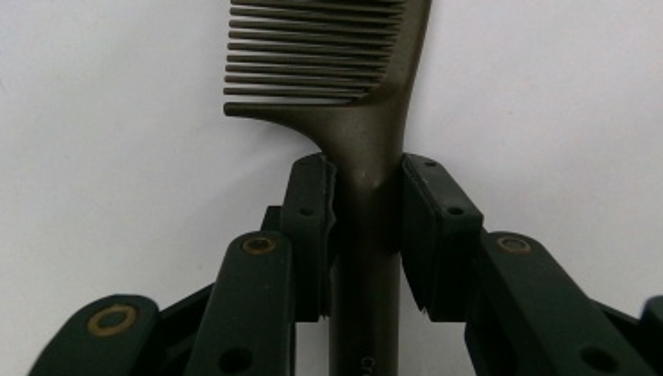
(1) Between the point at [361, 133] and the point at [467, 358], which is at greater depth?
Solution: The point at [467, 358], it's more distant.
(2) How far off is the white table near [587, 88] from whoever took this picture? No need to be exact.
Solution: Depth: 10 centimetres.
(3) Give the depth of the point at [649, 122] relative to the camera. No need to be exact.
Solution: Maybe 10 centimetres.
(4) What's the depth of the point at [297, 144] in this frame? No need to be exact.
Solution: Approximately 11 centimetres.
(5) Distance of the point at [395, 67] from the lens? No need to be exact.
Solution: Close to 9 centimetres.
